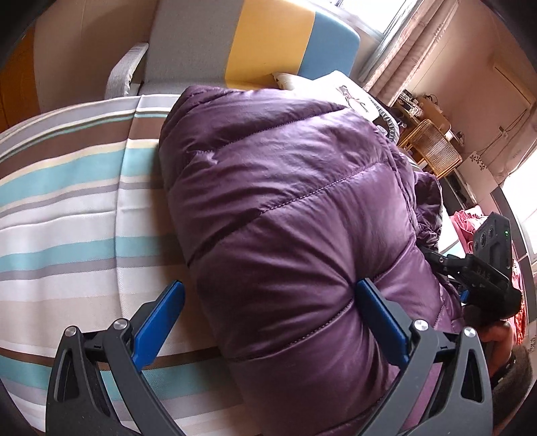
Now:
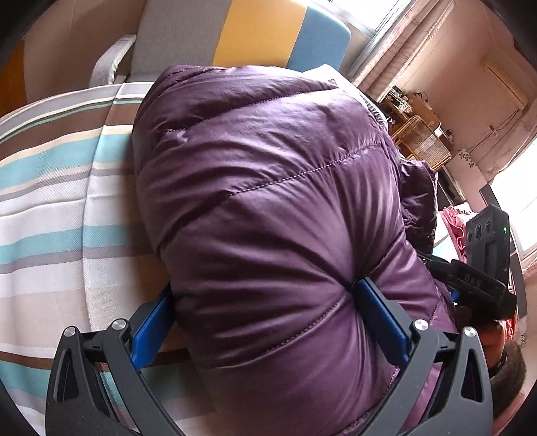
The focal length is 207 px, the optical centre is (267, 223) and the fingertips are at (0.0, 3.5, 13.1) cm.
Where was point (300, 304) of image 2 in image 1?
[318, 303]
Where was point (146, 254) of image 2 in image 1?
[178, 263]
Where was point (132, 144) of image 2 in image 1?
[158, 159]
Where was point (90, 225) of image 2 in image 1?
[122, 236]
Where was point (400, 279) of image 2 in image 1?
[407, 282]
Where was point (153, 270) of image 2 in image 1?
[183, 278]
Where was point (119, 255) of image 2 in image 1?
[152, 264]
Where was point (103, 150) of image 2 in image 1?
[129, 164]
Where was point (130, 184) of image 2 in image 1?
[158, 198]
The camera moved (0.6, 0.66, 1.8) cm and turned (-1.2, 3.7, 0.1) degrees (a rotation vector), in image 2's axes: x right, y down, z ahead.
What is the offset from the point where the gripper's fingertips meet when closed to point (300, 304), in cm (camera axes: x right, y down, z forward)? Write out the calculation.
Same point in image 1: (318, 303)
Lens distortion: small
Without the rotation = (318, 303) rotated by (1.2, -3.7, -0.1) degrees = (304, 297)
Parallax in y = 297 - 304 = -7 px, too small to triangulate
Estimated depth ≈ 8.2 cm
Right of the camera ≈ 1.4 cm
Down from the camera ≈ 3.4 cm
From the fingertips = (right, down, depth) - fingertips = (1.4, 3.4, 8.2) - (0.0, 3.5, 13.1) = (1.4, -0.1, -4.9) cm
Would closing now pinch that exact spot? maybe
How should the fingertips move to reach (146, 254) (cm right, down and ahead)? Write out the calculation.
Same point in image 1: (178, 263)
Lens distortion: too large to triangulate
Estimated depth ≈ 12.8 cm
Right of the camera ≈ -8.7 cm
Down from the camera ≈ 2.2 cm
From the fingertips = (right, down, depth) - fingertips = (-8.7, 2.2, 12.8) - (0.0, 3.5, 13.1) = (-8.7, -1.3, -0.3) cm
Would closing now pinch that exact spot? no
